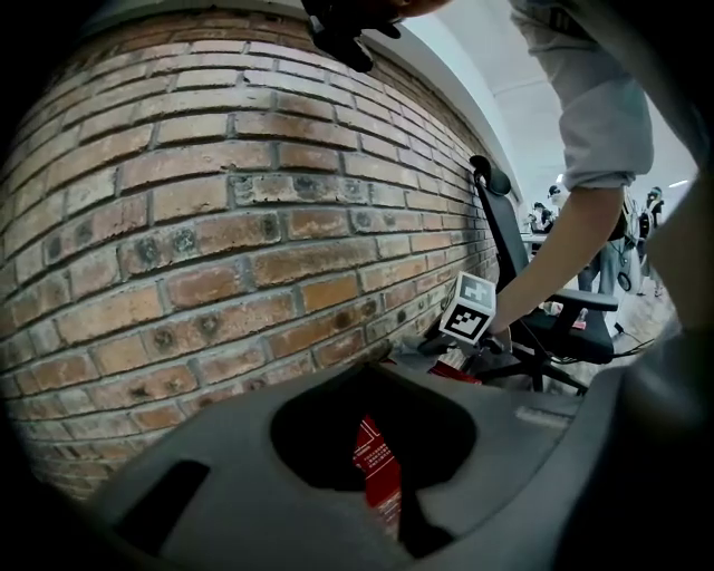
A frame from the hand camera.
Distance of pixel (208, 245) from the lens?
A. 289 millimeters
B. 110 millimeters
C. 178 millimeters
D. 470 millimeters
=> C.
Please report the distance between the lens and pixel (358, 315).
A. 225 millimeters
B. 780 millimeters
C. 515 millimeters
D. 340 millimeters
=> D.
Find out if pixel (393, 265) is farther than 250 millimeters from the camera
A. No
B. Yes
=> B.
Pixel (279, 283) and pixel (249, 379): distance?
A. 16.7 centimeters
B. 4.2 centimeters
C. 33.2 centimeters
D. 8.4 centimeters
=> A.
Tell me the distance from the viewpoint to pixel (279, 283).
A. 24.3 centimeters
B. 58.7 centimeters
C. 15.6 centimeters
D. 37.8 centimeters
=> A.
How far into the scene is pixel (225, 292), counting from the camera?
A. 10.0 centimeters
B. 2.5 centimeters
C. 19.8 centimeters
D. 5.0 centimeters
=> C.
